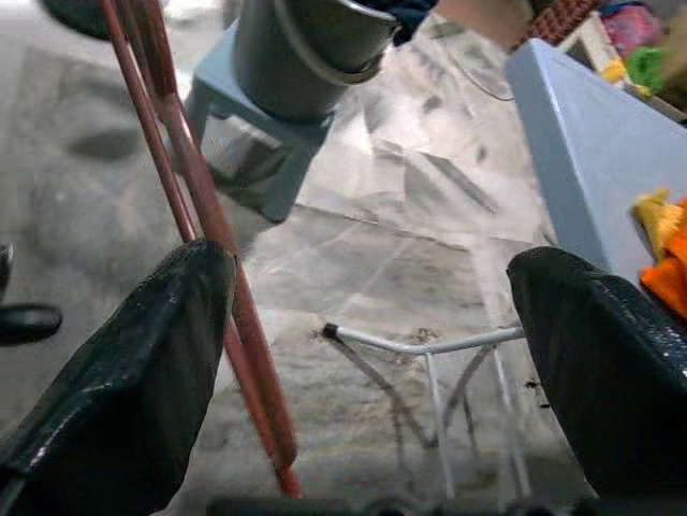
Q1. Tell me the distance from the viewpoint to the point at (91, 86). Use millimeters. Return JSON.
A1. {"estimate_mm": 1021}

Q2. Tell me the distance from the viewpoint to the point at (544, 160). Use millimeters. Return JSON.
A2. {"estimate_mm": 434}

Q3. Tell me the distance from the viewpoint to the point at (584, 160). Use millimeters. Return JSON.
A3. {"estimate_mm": 423}

Q4. Tell me the distance from the viewpoint to the point at (379, 283). Use millimeters. Return JSON.
A4. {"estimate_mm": 1150}

Q5. Tell me the distance from the viewpoint to the point at (246, 225). Use millimeters. Return JSON.
A5. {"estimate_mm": 1042}

Q6. Tell me the distance from the viewpoint to the point at (526, 291). Use millimeters. Return JSON.
A6. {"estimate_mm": 95}

Q7. depth of the point at (395, 373)
Use millimeters. Return JSON.
A7. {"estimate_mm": 1052}

Q8. What is the Euclidean distance between the point at (395, 373) and the point at (526, 291), in millimeters? Return JSON.
A8. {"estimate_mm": 1001}

